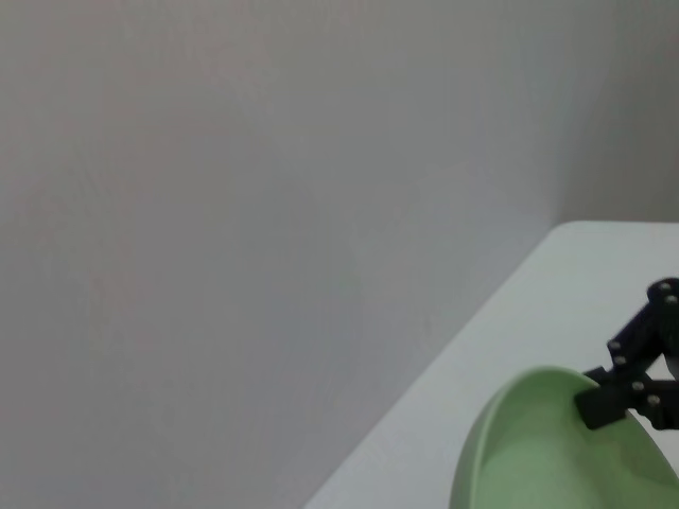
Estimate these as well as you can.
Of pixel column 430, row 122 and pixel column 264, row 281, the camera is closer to pixel column 264, row 281.
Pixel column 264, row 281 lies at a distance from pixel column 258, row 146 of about 0.103 m.
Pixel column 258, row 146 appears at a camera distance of 0.473 m.
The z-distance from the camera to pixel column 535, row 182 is 0.759 m.
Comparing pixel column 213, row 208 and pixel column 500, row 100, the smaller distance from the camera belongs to pixel column 213, row 208.
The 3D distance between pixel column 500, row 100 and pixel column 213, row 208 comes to 0.364 m.
